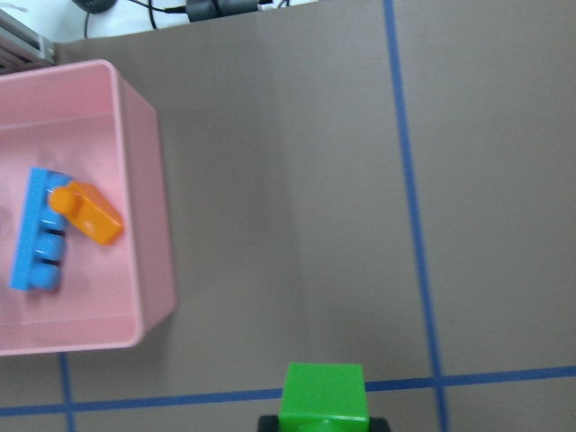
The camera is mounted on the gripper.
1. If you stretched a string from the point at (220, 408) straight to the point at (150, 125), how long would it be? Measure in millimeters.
about 303 mm
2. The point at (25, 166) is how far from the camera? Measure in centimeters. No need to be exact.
about 47 cm
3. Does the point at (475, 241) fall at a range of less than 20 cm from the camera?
no
